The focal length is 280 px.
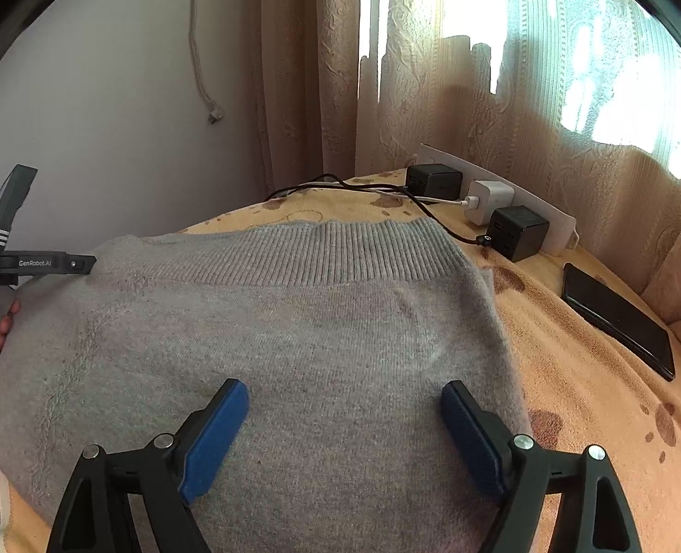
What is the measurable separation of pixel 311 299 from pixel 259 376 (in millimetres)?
59

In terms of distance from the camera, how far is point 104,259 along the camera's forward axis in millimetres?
195

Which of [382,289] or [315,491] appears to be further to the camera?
[382,289]

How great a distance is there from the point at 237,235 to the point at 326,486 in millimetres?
203

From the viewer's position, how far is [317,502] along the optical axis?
73mm

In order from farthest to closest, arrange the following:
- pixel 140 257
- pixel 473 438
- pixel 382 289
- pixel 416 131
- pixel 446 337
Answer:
1. pixel 416 131
2. pixel 140 257
3. pixel 382 289
4. pixel 446 337
5. pixel 473 438

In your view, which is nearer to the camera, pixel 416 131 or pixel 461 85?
pixel 461 85

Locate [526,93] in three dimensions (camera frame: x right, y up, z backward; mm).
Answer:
(234, 244, -253)

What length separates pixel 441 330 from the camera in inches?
5.30

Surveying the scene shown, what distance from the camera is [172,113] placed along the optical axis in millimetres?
678

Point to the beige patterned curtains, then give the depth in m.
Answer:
(501, 96), 0.283 m

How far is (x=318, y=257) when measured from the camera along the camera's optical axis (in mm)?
196

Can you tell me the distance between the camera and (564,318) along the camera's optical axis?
0.172m

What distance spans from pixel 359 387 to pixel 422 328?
47mm

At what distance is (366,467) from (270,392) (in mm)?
50

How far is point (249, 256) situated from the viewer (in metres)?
0.199

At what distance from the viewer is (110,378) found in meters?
0.106

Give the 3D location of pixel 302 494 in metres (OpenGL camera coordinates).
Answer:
(-0.013, -0.073, -0.076)
